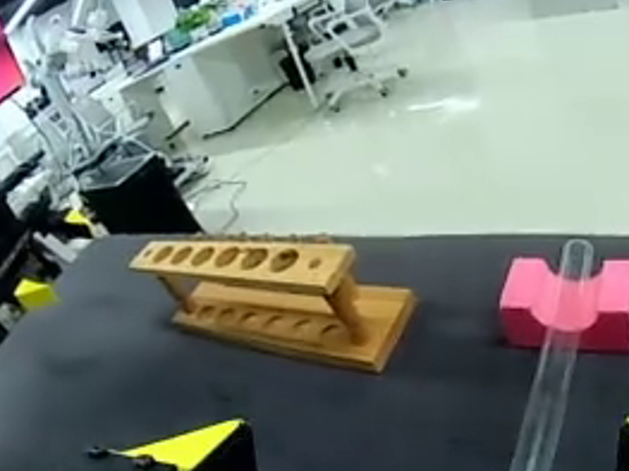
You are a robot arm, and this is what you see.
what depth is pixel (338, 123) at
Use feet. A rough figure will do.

Looks like 10 feet.

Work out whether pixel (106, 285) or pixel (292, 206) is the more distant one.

The more distant is pixel (292, 206).

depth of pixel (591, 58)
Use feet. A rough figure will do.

8 feet, roughly.

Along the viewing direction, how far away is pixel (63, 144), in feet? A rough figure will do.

Pixel (63, 144) sits about 11 feet away.

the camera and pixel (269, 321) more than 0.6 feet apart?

yes

